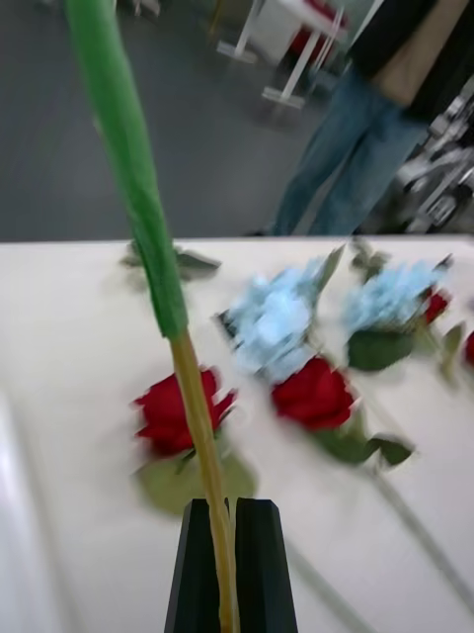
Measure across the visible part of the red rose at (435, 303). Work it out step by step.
True size ≈ 5.6 cm
Edge pixels: (427, 322), (442, 291)
Apparent size = √((442 - 427)² + (322 - 291)²) = 34 px
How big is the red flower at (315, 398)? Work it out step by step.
True size ≈ 7.0 cm
Edge pixels: (290, 418), (344, 378)
Apparent size = √((344 - 290)² + (418 - 378)²) = 67 px
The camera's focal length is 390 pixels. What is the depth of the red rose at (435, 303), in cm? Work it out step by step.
Depth = focal length · true size / apparent size = 390 · 5.6 / 34 = 64.2 cm
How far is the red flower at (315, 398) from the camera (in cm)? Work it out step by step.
Depth = focal length · true size / apparent size = 390 · 7.0 / 67 = 40.7 cm
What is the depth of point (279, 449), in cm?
39.3
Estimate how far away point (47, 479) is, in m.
0.29
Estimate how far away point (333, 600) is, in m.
0.32
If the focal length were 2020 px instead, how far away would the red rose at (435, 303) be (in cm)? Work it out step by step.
Depth = focal length · true size / apparent size = 2020 · 5.6 / 34 = 332.7 cm
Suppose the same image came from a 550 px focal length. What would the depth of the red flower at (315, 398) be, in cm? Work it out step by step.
Depth = focal length · true size / apparent size = 550 · 7.0 / 67 = 57.5 cm
